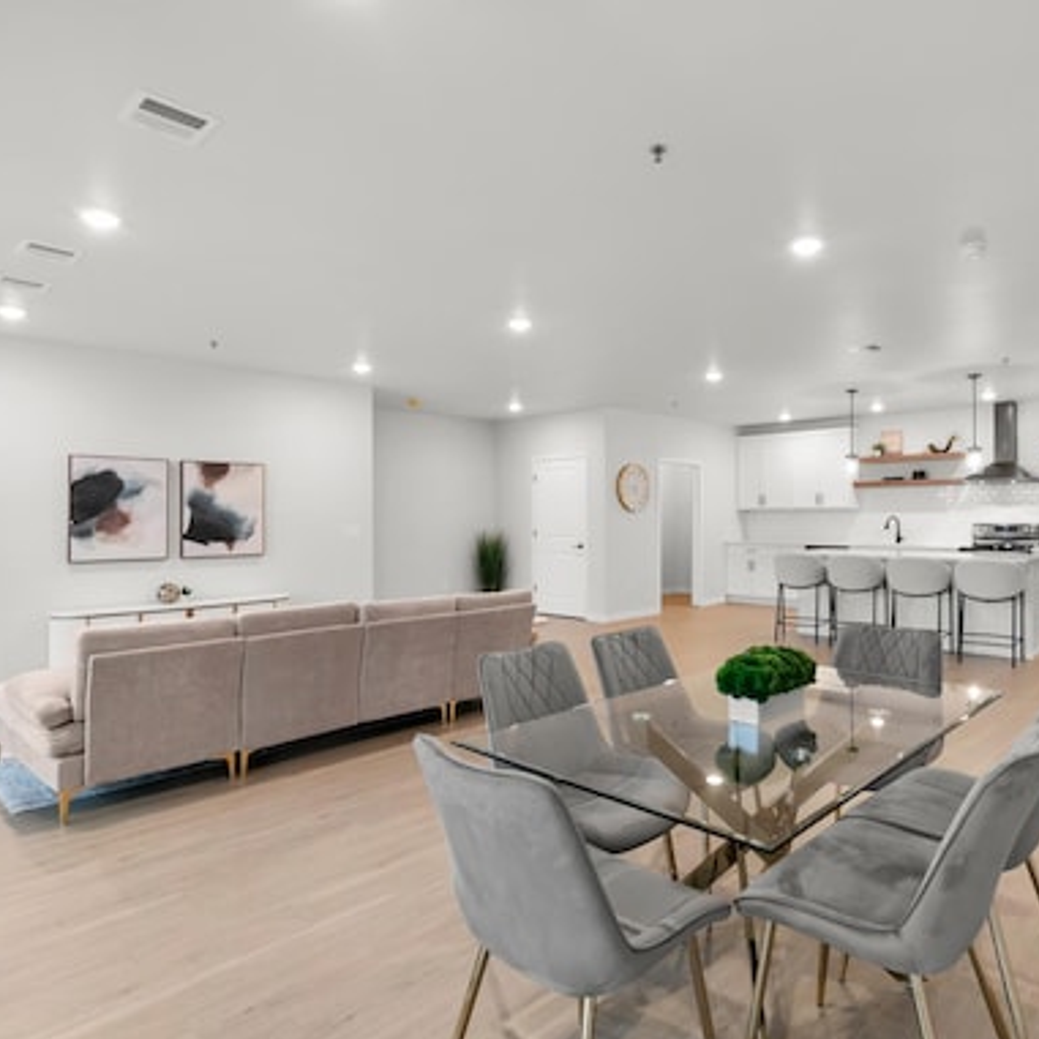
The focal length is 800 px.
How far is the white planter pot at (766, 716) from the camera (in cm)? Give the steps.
Endpoints: (727, 715), (805, 715)
Real size ≈ 23.5 cm
Apparent size = 805 - 727 = 78 px
Distance = focal length × real size / apparent size = 800 × 23.5 / 78 = 241.0 cm
